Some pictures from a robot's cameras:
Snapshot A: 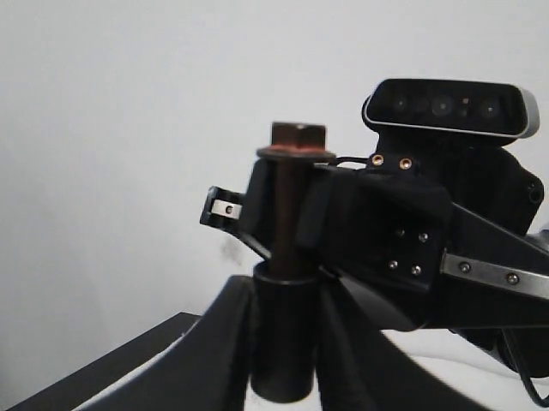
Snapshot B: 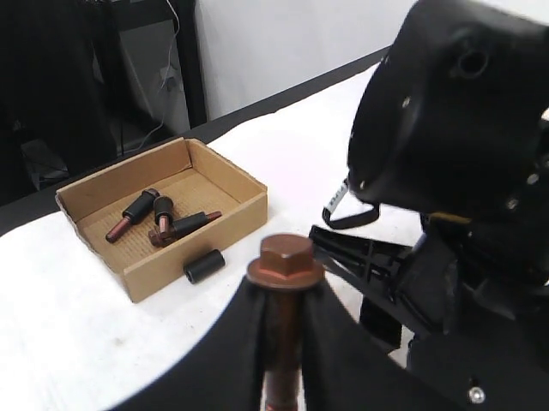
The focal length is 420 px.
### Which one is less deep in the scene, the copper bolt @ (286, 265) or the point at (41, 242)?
The copper bolt @ (286, 265)

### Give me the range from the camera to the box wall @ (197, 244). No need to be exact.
376 millimeters

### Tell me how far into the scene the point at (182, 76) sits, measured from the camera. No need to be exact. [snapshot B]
1464 millimeters

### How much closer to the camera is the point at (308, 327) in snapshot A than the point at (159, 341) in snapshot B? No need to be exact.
230 millimeters

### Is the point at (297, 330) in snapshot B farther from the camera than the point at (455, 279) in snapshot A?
Nope

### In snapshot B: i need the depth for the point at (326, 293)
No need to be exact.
102 millimeters

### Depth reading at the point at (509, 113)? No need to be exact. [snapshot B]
125 millimeters

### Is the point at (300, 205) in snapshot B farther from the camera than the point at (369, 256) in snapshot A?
Yep

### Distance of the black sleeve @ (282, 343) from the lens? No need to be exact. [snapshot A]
104 millimeters

